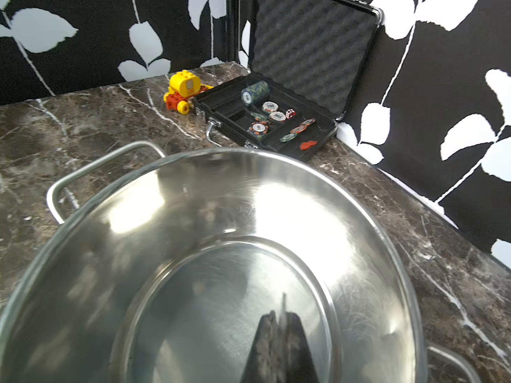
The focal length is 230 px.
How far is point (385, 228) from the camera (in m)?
0.425
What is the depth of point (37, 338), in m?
0.148
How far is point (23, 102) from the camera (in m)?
0.496
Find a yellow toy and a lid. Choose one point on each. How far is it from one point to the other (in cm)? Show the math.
Yellow toy: at (186, 86), depth ≈ 53.0 cm
Lid: at (313, 29), depth ≈ 50.1 cm
Offset in the image plane ≈ 30.2 cm
Depth offset = 53.0 - 50.1 = 2.9 cm
Distance = √(offset in the image plane² + depth offset²) = √(30.2² + 2.9²) = 30.3 cm
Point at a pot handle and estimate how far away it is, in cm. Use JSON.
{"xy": [102, 160], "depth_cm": 21.0}
